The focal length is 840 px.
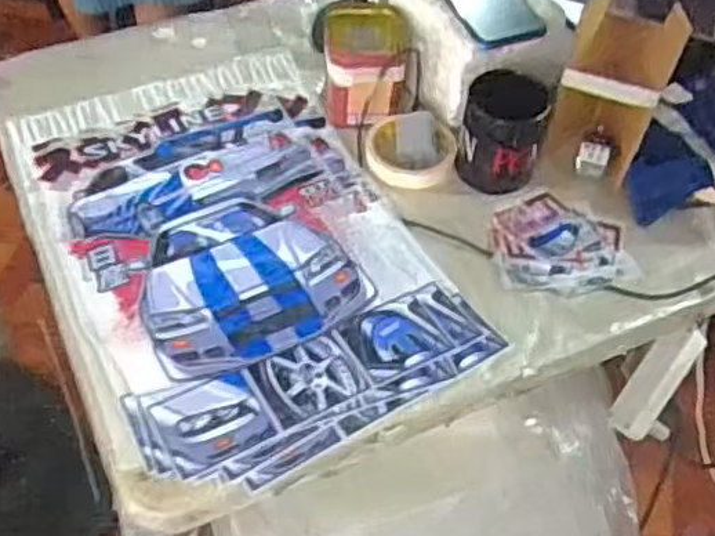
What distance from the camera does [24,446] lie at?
1.603m

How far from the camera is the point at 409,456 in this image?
116.8 cm

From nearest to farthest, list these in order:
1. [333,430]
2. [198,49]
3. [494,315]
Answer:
[333,430] < [494,315] < [198,49]

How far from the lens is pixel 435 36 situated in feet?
3.004

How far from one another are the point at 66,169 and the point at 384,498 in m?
0.616

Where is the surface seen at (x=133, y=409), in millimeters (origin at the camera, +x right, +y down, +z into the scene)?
(-187, 118, 692)

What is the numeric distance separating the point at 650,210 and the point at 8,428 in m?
1.247

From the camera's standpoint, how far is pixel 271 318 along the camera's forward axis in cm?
76.9

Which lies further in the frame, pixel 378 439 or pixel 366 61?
pixel 366 61

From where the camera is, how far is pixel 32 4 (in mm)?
2647

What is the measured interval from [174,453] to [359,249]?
0.910 feet

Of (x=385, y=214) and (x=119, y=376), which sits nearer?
(x=119, y=376)

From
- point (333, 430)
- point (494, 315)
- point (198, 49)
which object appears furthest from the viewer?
point (198, 49)

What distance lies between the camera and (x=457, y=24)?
0.892 meters

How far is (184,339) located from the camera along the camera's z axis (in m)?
0.743

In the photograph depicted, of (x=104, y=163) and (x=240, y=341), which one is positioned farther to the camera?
(x=104, y=163)

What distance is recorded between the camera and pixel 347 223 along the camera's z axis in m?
0.858

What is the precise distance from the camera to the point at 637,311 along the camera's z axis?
80.6cm

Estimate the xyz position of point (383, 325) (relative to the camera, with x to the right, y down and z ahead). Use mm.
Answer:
(24, 53, 775)

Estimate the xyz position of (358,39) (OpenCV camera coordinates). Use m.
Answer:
(0.001, -0.262, 0.964)

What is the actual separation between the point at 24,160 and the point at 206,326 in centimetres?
29.8

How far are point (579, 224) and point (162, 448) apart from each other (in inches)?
19.03

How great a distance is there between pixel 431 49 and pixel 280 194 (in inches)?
9.20
